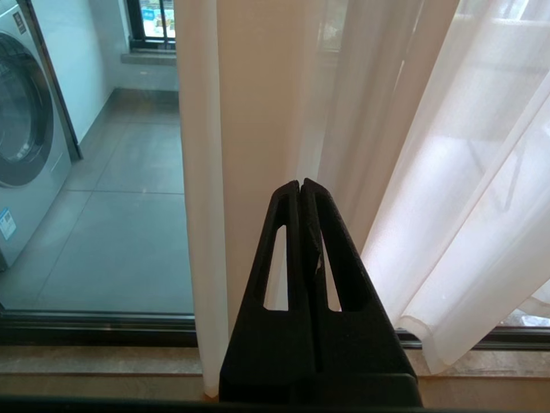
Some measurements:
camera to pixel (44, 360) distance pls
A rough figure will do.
1004 mm or so.
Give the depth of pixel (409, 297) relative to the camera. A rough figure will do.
843 mm or so.
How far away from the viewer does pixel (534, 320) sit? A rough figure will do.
Maybe 1175 mm.
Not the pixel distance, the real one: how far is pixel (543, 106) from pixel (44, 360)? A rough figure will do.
Around 1266 mm.
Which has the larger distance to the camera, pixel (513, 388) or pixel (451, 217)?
It's pixel (513, 388).
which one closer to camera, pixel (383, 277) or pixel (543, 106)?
Pretty sure it's pixel (543, 106).
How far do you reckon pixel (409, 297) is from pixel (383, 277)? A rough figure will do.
About 94 mm.
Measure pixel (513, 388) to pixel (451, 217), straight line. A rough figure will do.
About 722 mm apart.
